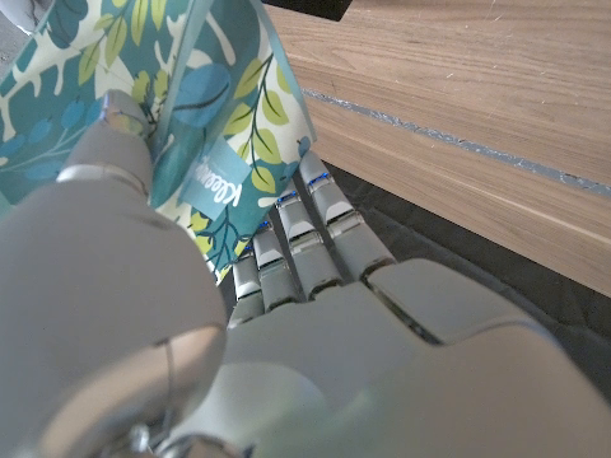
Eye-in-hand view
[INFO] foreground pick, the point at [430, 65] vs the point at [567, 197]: the point at [430, 65]
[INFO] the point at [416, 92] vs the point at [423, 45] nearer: the point at [423, 45]
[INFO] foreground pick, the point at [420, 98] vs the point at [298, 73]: the point at [420, 98]
